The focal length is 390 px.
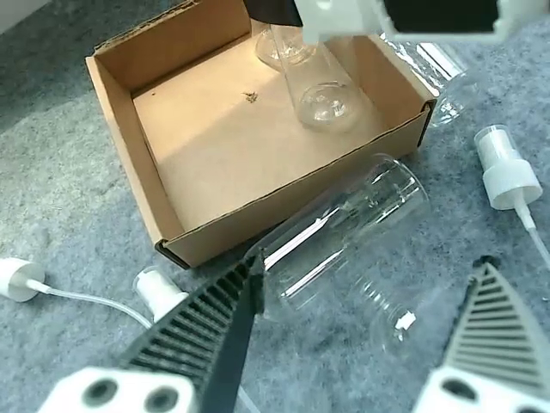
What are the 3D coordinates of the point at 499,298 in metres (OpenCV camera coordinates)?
(0.055, 0.023, 0.096)

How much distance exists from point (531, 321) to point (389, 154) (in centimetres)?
13.5

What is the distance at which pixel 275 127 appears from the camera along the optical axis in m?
0.249

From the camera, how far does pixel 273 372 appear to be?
0.190 m

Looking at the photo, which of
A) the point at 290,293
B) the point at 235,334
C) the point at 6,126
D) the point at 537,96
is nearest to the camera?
the point at 235,334

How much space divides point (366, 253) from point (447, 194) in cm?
5.5

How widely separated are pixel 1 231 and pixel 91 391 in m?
0.233

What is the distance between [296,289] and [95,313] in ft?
0.375

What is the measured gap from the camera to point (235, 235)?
0.206 meters

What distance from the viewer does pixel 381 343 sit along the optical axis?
0.187 meters

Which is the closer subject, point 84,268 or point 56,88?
point 84,268

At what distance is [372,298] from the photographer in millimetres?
196

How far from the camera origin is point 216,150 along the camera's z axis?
0.250m

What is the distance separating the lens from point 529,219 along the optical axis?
0.188 meters

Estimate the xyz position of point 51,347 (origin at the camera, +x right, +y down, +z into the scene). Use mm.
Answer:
(-124, 78, 216)

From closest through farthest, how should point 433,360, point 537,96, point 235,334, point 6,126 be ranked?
point 235,334
point 433,360
point 537,96
point 6,126

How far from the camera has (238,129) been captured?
254 mm

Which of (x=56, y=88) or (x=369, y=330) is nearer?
(x=369, y=330)

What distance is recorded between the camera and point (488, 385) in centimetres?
7.1

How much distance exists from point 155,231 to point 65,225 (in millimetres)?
99

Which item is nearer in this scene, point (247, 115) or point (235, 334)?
point (235, 334)

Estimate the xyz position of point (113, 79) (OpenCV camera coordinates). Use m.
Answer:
(-0.109, -0.085, 0.263)

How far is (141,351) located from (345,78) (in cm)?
21.7
